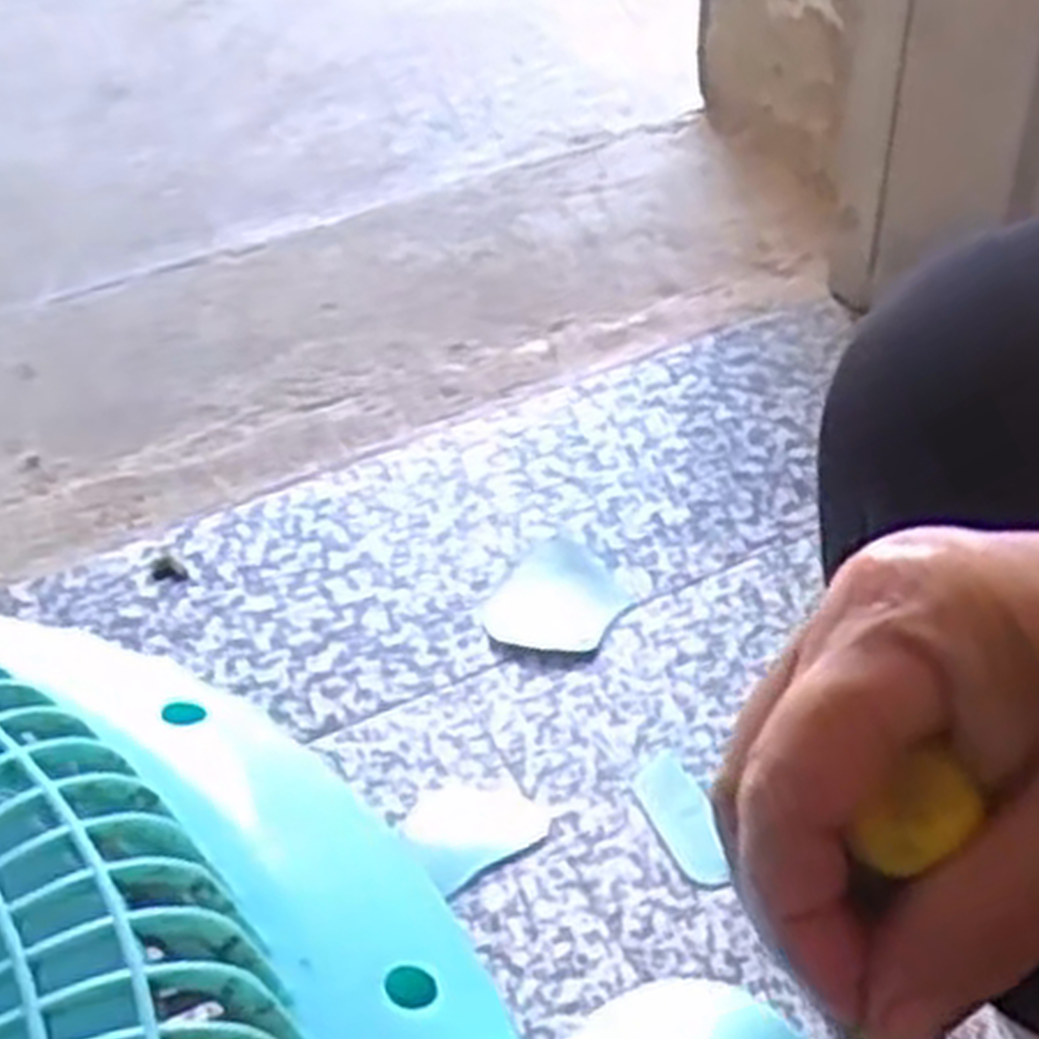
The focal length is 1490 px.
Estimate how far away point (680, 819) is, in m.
0.739
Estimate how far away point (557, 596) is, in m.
0.842
